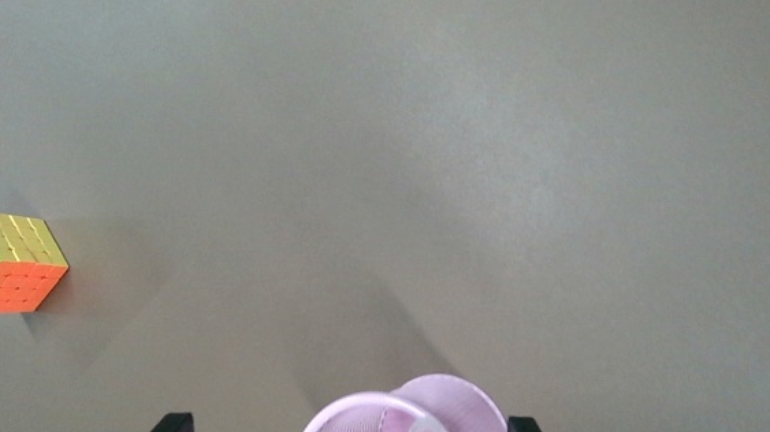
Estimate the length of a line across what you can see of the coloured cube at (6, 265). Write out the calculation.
Real size ≈ 8.1 cm
Endpoints: (6, 215), (6, 312)
Size in pixels = 312 − 215 = 97 px
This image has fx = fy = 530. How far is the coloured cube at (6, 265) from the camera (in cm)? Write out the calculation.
Distance = focal length × real size ÷ size in pixels = 530 × 8.1 ÷ 97 = 44.3 cm
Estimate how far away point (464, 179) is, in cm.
31.8
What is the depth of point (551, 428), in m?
0.285
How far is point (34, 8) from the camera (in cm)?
50.3
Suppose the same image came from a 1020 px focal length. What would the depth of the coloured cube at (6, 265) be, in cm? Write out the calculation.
Distance = focal length × real size ÷ size in pixels = 1020 × 8.1 ÷ 97 = 85.2 cm
